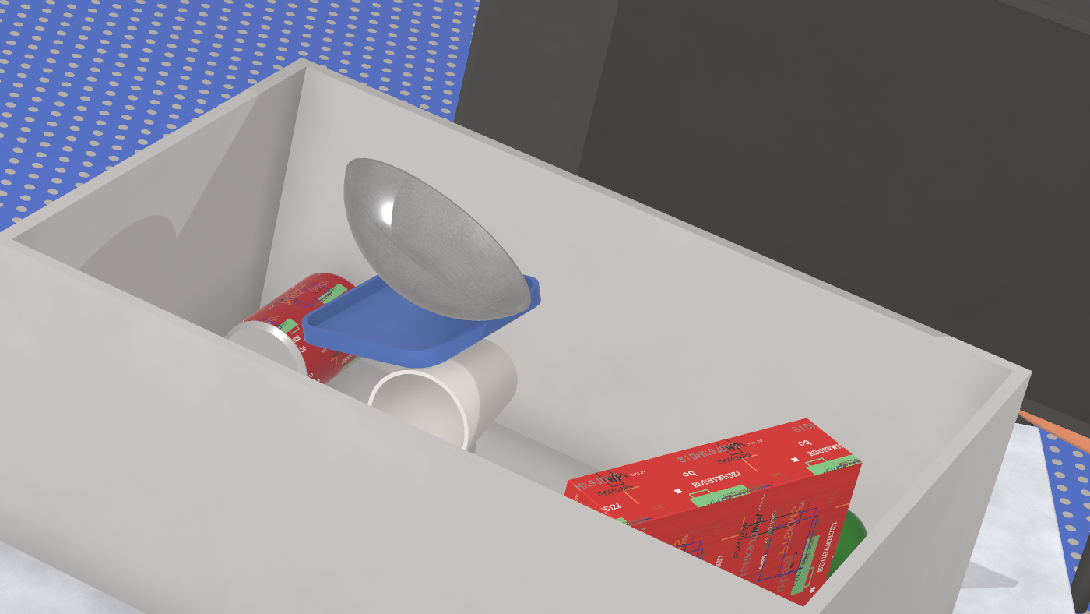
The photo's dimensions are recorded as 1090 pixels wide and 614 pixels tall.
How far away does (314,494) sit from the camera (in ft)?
6.903

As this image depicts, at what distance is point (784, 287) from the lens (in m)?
2.348

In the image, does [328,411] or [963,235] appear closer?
[328,411]

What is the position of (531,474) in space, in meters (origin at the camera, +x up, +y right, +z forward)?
(-0.125, -0.010, 2.452)

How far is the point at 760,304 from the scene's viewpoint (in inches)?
92.99

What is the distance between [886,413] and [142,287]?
539 mm

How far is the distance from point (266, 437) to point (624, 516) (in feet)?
0.771

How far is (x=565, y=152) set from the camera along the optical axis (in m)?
4.233

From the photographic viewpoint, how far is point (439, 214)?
7.822 feet

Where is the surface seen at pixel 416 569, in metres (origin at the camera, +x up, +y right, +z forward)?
(-0.166, -0.081, 2.088)

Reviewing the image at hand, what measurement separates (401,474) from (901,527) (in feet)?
1.051

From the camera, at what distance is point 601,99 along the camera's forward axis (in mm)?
2523

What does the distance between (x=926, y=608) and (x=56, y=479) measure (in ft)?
1.988

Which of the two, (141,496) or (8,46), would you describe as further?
(8,46)

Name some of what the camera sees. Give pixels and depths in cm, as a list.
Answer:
- cup (451, 393): 227.9 cm

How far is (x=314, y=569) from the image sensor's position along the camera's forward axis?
2.127 metres

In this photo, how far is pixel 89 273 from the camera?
7.478 feet
